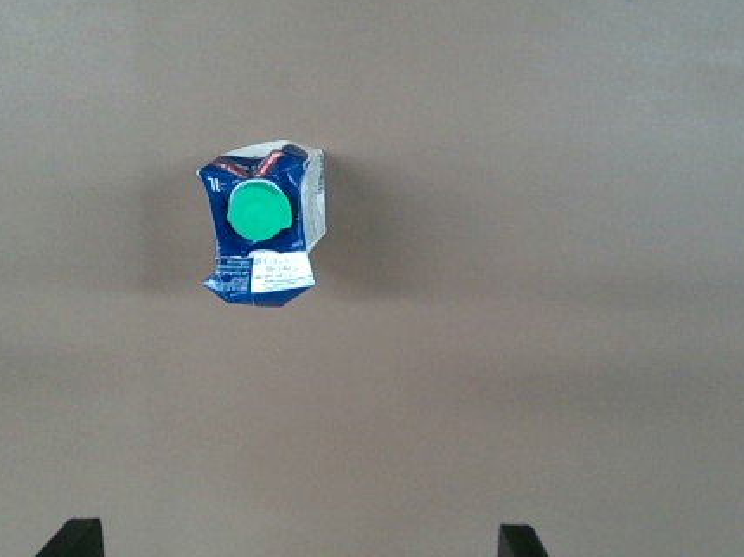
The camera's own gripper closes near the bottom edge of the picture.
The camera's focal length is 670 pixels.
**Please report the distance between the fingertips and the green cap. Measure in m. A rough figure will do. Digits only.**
0.23

